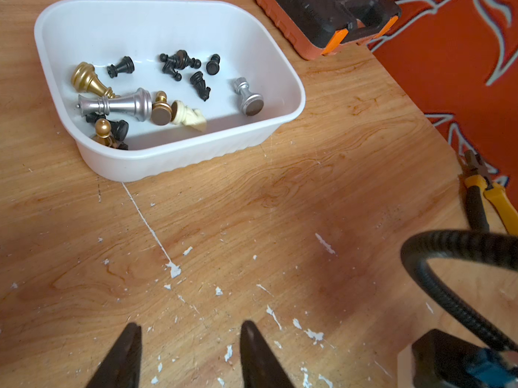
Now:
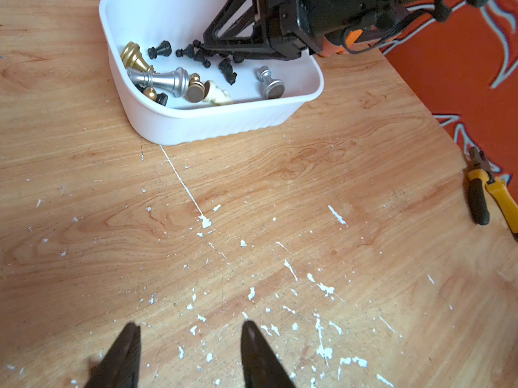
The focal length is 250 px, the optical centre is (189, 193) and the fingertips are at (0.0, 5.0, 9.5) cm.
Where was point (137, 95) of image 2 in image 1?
[80, 139]
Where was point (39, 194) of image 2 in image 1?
out of view
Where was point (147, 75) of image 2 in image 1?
[102, 101]
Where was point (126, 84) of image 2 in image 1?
[67, 126]
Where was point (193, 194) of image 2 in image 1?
[160, 237]
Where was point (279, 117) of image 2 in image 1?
[258, 138]
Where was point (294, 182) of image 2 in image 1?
[277, 210]
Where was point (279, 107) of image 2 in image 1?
[255, 131]
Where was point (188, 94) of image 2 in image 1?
[153, 117]
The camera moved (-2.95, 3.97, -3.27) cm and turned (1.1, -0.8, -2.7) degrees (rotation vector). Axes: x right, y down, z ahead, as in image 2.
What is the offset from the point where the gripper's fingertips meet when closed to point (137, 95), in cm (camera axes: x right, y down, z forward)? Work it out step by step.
Same point in image 1: (80, 139)
Lens distortion: small
Corrected for the turn = (80, 139) rotated by (-1.1, 0.8, 2.7) degrees = (87, 139)
Disparity in x = 87 − 137 = -50 px
Pixels from centre = 87 − 189 = -102 px
Depth = (focal length × move right − pixels from centre × move ahead) / disparity = (250 × (-2.95) − (-102) × (-3.27)) / (-50) = (-737.5 − 333.54) / (-50) = -1071.04 / (-50) = 21.4 cm
Right of the camera ≈ -4.5 cm
Down from the camera ≈ -7.8 cm
Offset = (right, down, depth) − fingertips = (-4.5, -7.8, 21.4) − (0.0, 5.0, 9.5) = (-4.5, -12.8, 11.9) cm
Between the fingers? no
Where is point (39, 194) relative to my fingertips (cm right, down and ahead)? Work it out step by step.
Same point in image 1: out of view, so can't triangulate
Estimated depth ≈ 21.4 cm
Right of the camera = (x − centre x) × depth / focal length = (39 − 189) × 21.4 / 250 = -12.8 cm
Down from the camera = (y − centre y) × depth / focal length = (194 − 193) × 21.4 / 250 = 0.1 cm
Offset = (right, down, depth) − fingertips = (-12.8, 0.1, 21.4) − (0.0, 5.0, 9.5) = (-12.8, -4.9, 11.9) cm
Between the fingers? no
